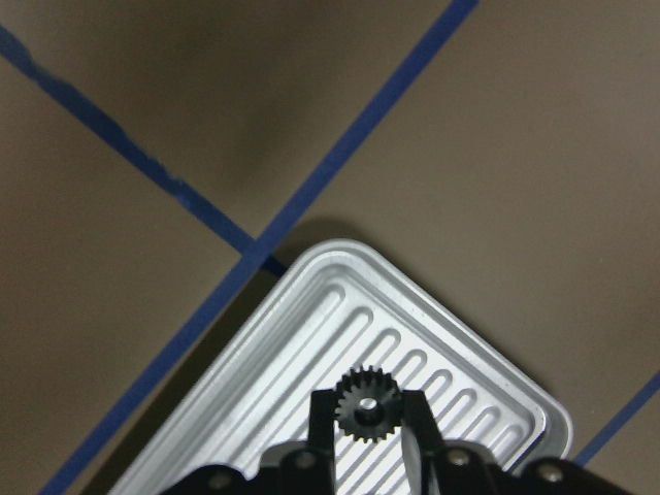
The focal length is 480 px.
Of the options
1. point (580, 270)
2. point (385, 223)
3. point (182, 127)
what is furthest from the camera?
point (580, 270)

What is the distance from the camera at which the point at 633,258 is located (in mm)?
270

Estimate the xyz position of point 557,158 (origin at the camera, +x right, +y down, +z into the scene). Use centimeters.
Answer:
(11.8, -4.7, 25.1)

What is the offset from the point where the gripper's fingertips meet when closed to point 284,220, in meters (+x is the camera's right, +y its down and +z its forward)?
(-0.036, -0.071, 0.080)

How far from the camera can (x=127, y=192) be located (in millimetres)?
228

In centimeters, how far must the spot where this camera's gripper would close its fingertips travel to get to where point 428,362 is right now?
11.6

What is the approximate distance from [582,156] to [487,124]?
56 millimetres

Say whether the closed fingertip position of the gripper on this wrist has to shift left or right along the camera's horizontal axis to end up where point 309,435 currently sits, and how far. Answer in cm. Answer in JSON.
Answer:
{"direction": "left", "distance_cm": 1.8}

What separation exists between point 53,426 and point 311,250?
0.16 m

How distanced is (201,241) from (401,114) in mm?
117

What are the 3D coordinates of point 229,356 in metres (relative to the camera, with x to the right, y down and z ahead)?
(-0.053, 0.056, 0.247)

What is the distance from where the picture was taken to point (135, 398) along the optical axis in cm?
25.0

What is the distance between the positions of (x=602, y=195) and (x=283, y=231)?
0.17 m

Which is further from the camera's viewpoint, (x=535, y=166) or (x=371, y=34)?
(x=535, y=166)

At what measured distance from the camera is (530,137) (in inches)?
9.73

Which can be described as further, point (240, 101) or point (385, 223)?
point (385, 223)

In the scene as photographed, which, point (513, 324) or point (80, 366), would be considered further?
point (513, 324)

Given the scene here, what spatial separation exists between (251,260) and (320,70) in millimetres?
98

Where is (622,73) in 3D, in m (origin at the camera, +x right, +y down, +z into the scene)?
(0.150, -0.090, 0.246)

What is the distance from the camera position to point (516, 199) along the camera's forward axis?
0.25m

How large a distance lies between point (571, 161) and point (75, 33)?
0.25m

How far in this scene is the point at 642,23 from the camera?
242 mm

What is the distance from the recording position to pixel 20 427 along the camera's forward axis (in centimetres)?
24.7

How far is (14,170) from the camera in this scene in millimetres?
219

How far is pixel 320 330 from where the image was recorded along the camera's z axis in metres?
0.26

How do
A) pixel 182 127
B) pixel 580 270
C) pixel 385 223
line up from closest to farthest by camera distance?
pixel 182 127
pixel 385 223
pixel 580 270

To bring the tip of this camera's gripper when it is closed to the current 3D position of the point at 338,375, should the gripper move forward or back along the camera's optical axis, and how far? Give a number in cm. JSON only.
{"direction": "forward", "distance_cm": 10.3}
